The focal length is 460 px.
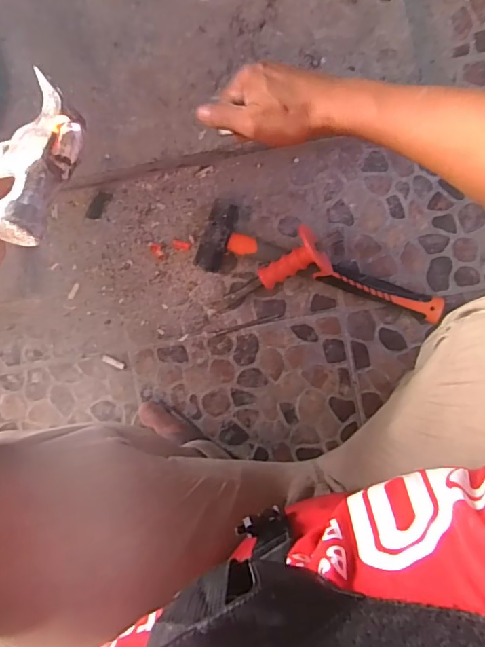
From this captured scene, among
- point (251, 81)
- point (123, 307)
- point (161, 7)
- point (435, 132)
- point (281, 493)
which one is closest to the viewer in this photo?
point (435, 132)

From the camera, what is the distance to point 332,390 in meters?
0.704

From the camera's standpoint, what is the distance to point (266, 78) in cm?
38.3

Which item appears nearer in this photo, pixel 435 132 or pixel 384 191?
pixel 435 132

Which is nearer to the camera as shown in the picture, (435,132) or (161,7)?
(435,132)

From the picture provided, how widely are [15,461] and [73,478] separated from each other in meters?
0.045

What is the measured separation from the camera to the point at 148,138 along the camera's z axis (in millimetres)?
614

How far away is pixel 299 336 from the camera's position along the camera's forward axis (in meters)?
0.698

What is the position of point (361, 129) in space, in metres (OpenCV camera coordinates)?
(0.099, -0.162, 0.361)

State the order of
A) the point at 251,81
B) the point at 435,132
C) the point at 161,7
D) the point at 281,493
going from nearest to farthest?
1. the point at 435,132
2. the point at 251,81
3. the point at 281,493
4. the point at 161,7

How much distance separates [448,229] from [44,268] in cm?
60.9

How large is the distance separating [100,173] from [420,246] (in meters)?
0.468

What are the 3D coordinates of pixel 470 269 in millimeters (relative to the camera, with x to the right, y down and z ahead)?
(338, -82, 658)

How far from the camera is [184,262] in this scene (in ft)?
2.292

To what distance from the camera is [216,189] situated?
2.199 feet

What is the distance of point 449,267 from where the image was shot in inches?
25.75

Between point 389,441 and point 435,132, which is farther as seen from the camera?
point 389,441

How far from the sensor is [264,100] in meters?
0.378

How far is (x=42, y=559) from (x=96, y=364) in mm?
387

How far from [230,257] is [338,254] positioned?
16.1cm

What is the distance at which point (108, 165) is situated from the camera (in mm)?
627

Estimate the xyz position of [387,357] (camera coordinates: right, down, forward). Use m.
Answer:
(0.218, 0.046, 0.689)

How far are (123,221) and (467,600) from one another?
62.0 centimetres
